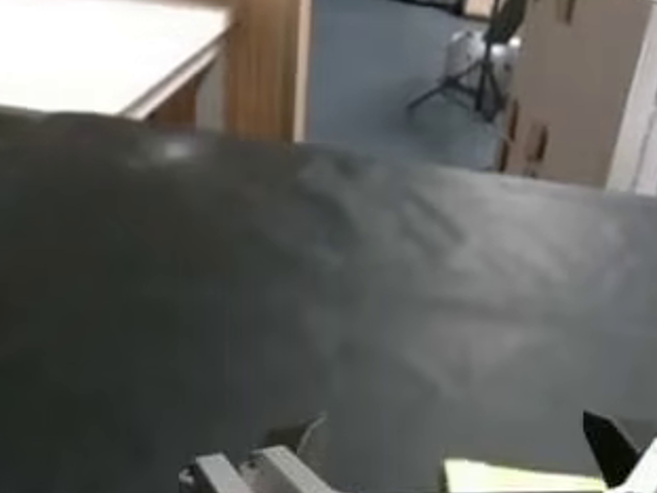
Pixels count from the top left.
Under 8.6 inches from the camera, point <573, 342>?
nope
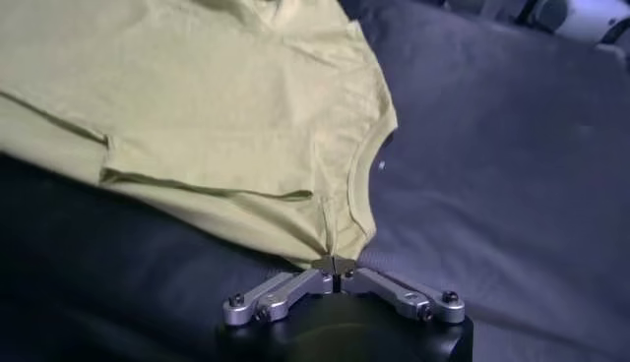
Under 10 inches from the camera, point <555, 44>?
nope
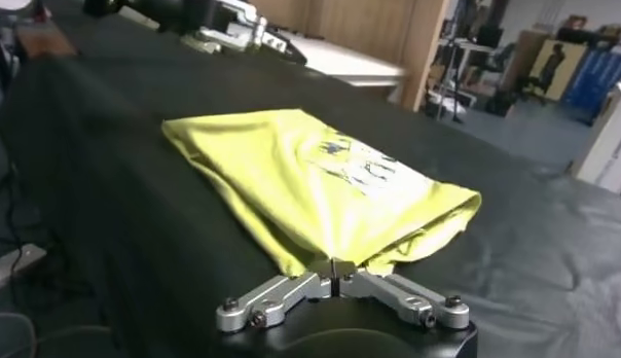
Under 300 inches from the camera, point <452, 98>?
yep
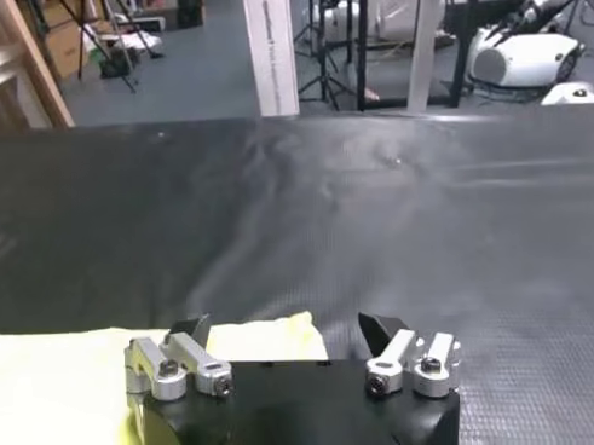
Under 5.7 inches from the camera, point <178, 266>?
nope
